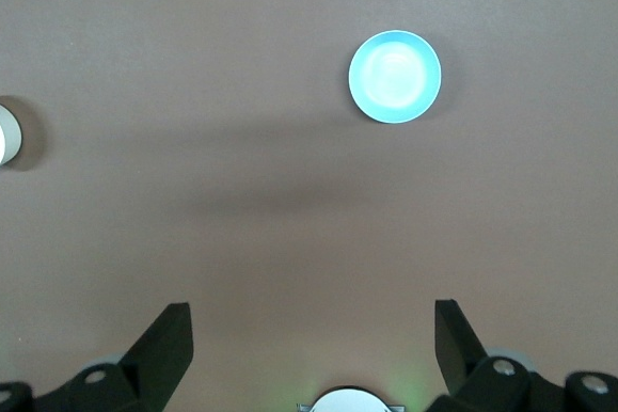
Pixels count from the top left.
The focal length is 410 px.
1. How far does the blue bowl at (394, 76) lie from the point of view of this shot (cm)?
Approx. 56.8 cm
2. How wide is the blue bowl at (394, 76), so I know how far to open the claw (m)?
Approx. 0.121 m
